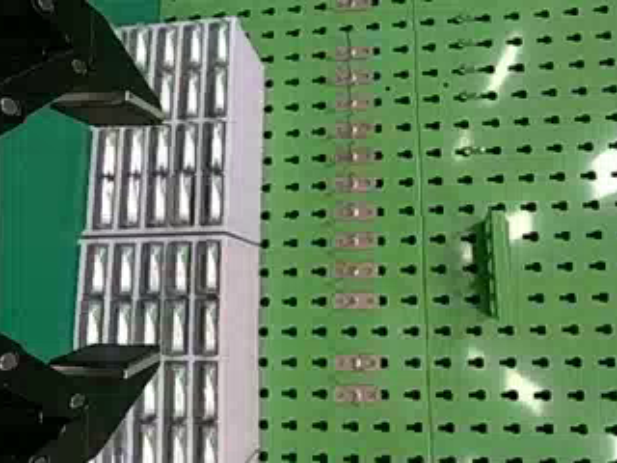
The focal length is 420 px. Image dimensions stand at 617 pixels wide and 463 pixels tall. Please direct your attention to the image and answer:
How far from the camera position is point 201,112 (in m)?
0.626

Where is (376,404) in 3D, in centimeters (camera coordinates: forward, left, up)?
(65.7, -11.0, -27.7)

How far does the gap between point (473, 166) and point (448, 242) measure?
13.6 cm

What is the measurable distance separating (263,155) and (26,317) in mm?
424

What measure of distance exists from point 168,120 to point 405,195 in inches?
15.37

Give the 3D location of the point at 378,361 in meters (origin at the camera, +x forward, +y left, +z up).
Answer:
(0.665, -0.115, -0.211)

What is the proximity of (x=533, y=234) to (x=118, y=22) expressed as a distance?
783mm

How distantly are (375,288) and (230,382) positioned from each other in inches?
10.53

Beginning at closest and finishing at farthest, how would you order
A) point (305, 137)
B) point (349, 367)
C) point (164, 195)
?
point (164, 195), point (349, 367), point (305, 137)

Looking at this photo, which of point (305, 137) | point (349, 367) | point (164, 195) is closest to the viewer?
point (164, 195)

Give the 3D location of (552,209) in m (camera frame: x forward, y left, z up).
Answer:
(0.648, -0.400, 0.037)

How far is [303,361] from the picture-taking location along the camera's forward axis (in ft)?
2.268

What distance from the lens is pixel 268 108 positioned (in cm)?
79.2

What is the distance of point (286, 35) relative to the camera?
2.600 ft

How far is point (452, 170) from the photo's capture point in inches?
27.22

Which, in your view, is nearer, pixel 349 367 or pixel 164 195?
pixel 164 195

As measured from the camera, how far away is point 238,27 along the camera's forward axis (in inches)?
25.89

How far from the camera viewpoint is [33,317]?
55.0 cm

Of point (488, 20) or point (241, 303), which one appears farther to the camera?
point (488, 20)

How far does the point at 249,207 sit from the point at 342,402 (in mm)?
349

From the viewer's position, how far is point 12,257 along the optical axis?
20.63 inches

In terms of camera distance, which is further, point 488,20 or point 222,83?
point 488,20

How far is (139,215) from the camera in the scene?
2.027ft
